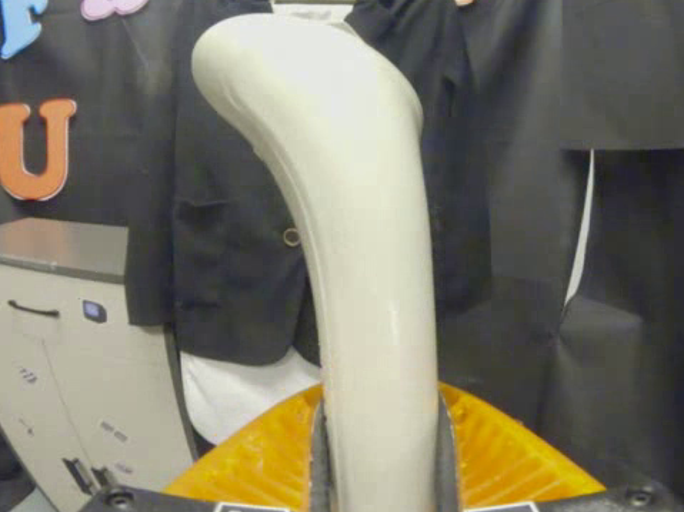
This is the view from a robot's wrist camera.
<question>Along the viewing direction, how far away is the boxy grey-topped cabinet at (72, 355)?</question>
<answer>26.6 in</answer>
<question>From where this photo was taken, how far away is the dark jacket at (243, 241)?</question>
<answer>22.3 in</answer>
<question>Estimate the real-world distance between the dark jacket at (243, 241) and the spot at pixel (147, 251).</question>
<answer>5.2 in</answer>
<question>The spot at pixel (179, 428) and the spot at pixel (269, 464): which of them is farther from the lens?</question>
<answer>the spot at pixel (179, 428)</answer>
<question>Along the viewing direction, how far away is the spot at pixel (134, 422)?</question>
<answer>27.9 in</answer>
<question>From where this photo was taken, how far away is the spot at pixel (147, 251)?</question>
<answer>22.4 in</answer>
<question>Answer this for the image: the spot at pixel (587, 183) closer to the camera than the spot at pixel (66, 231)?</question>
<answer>nope</answer>
